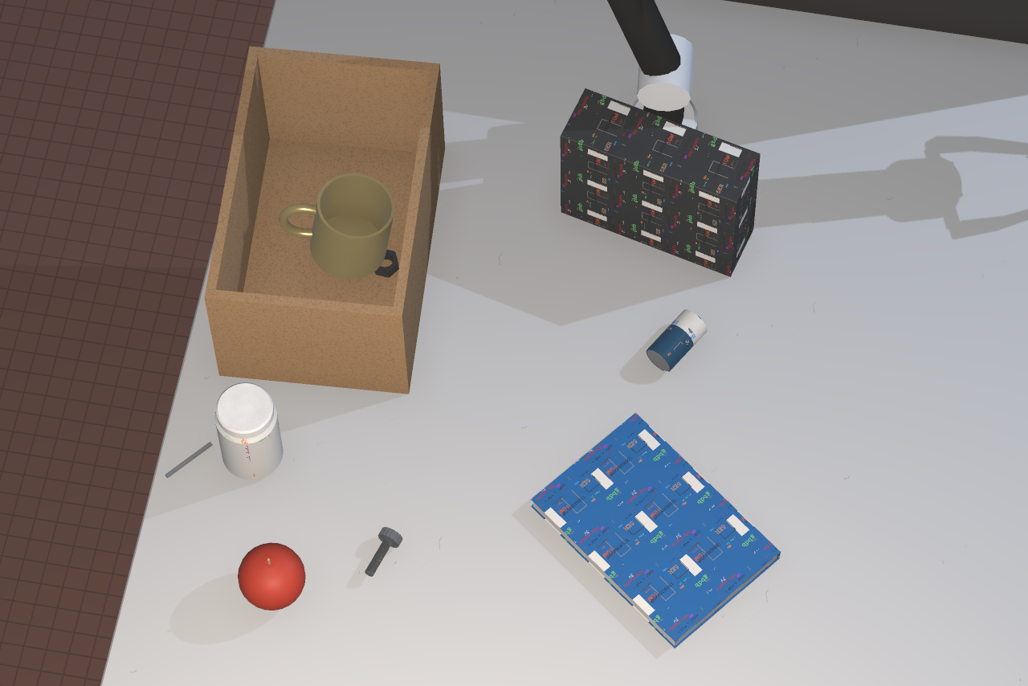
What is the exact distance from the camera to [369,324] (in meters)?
3.579

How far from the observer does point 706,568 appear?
141.35 inches

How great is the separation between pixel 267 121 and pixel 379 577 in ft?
1.754

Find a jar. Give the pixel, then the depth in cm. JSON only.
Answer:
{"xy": [248, 431], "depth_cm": 356.8}

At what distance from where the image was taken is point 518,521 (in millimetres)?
3637

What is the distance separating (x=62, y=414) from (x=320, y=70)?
103.5 cm

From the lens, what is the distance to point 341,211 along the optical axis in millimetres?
3772

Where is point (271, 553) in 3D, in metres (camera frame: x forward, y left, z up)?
(3.557, 0.242, -0.210)

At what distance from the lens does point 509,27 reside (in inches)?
154.22

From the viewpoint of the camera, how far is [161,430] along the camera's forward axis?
4588mm

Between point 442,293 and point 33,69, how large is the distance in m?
1.271

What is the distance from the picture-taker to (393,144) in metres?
3.831

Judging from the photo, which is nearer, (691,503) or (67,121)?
(691,503)

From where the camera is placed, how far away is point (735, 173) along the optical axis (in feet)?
11.951

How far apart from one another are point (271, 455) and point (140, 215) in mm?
1174

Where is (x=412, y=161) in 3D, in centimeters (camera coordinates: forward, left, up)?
(383.6, 10.9, 19.6)

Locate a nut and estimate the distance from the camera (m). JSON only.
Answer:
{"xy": [391, 267], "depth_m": 3.759}
